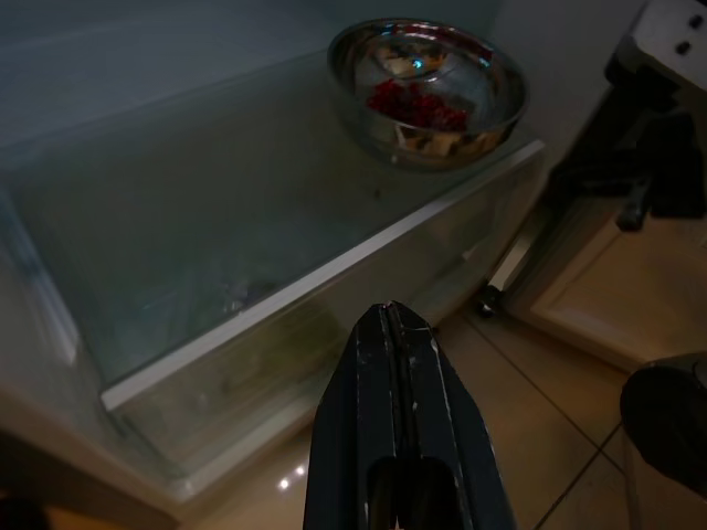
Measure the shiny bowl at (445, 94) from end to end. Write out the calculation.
Real size ≈ 16.4 cm
Endpoints: (333, 94), (526, 94)
Size in pixels = 526 − 333 = 193 px
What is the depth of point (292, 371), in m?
0.451
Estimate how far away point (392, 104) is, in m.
0.421
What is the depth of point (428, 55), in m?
0.428
